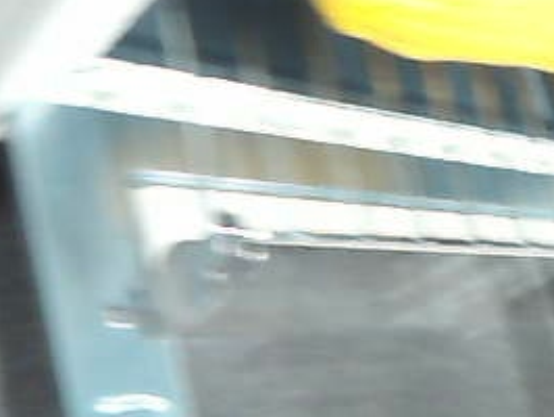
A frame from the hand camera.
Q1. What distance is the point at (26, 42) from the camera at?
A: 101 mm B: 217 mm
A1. B

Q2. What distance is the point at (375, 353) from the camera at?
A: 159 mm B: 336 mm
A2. B

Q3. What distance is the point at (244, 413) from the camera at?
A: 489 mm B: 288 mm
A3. B

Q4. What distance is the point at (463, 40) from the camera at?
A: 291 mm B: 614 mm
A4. A

